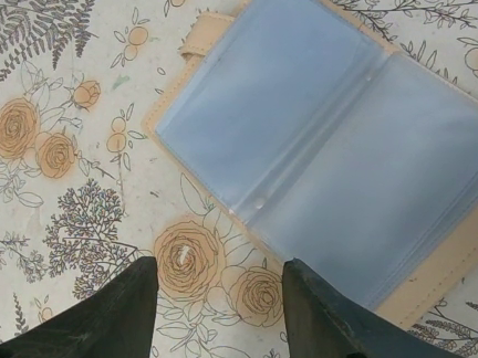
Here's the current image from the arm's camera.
gripper pushed 40 mm where it points... still short of the card holder at x=374, y=178? Return a boolean. -> True
how far left-right is the card holder at x=374, y=178 relative to the hand
Answer in mm. A rough figure will do. Number only. Use signs: + is right. -> 63
